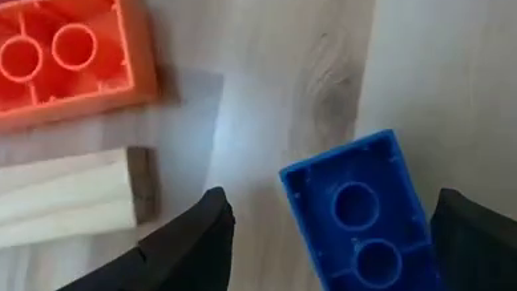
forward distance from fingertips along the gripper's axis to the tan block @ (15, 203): 1.2 centimetres
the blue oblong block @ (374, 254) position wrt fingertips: Right 1.2 centimetres; down 1.1 centimetres; back 0.1 centimetres
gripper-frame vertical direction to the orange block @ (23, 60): Up
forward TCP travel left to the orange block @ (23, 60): 2.5 centimetres
